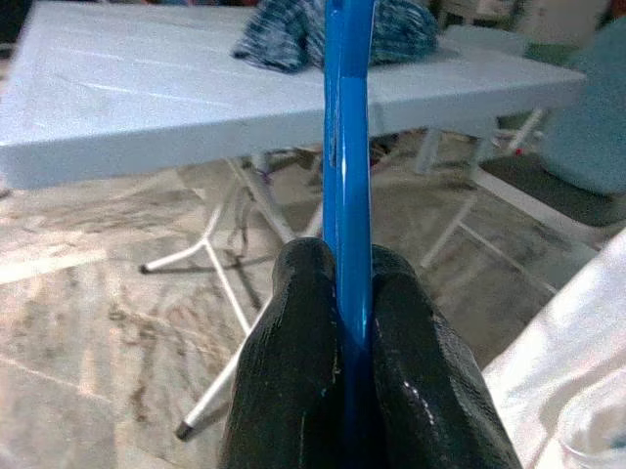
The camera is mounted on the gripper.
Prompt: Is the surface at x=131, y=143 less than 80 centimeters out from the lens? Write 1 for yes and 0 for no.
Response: 1

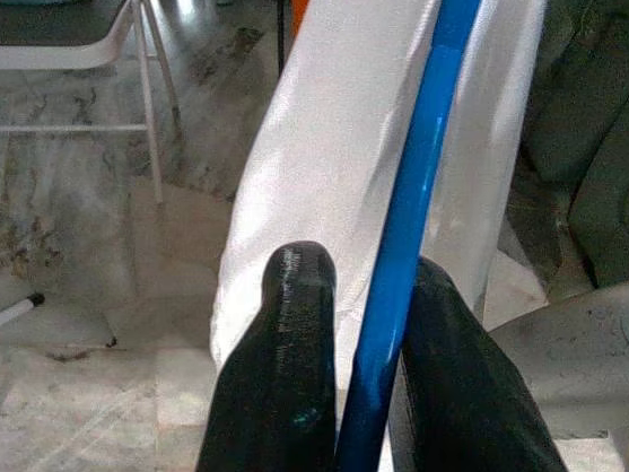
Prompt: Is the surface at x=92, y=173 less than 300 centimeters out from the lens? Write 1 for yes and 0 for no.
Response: 1

